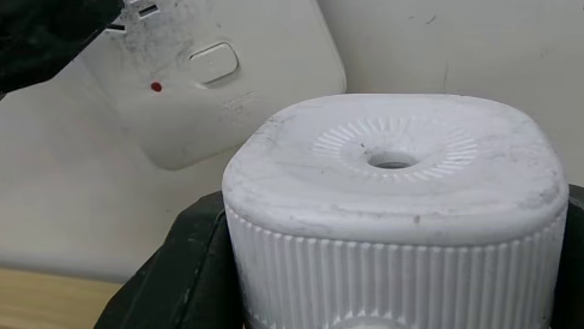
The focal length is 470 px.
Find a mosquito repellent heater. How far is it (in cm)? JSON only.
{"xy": [390, 219], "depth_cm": 6.1}
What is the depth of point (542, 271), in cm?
6.8
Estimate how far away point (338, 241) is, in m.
0.06
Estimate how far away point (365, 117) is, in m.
0.10
